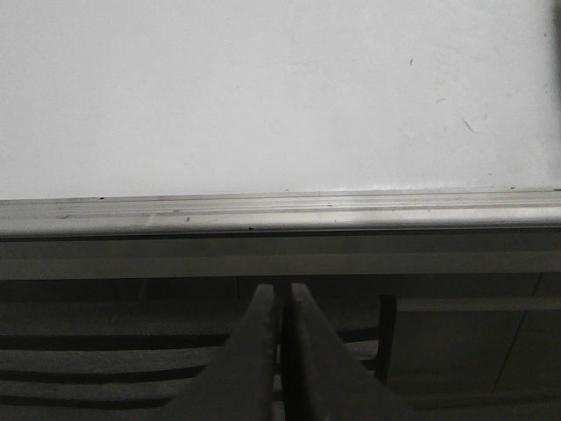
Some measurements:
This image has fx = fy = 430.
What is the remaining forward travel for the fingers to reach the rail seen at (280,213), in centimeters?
11.9

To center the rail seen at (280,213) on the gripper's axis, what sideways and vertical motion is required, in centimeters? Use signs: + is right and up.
[0.2, -2.1]

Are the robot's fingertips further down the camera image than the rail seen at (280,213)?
yes

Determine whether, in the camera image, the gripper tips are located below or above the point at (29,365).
above

